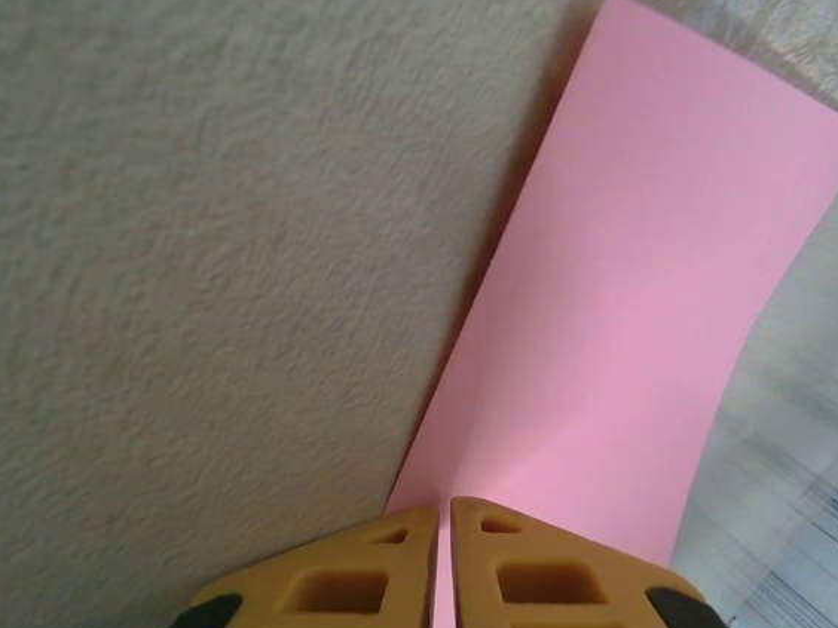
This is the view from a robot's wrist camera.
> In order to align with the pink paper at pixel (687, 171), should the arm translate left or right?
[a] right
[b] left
[a] right
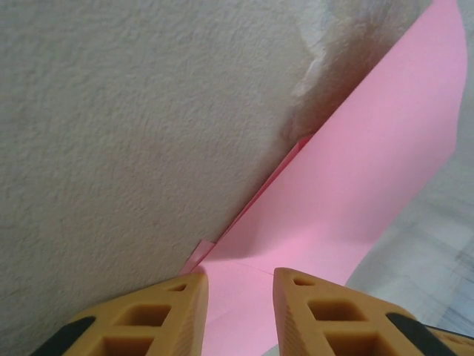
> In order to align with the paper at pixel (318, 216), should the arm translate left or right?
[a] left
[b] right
[b] right
